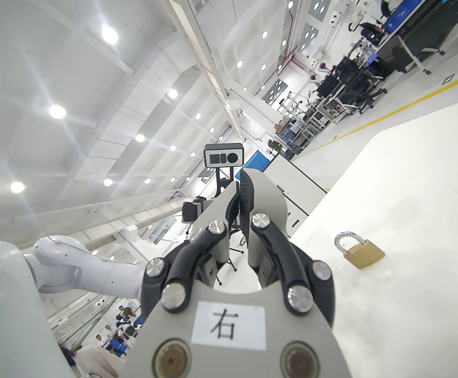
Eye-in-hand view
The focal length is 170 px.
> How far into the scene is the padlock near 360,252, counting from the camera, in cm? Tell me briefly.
The depth of the padlock near 360,252 is 23.9 cm.
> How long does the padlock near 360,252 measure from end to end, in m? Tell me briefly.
Based on the photo, the length of the padlock near 360,252 is estimated at 0.061 m.
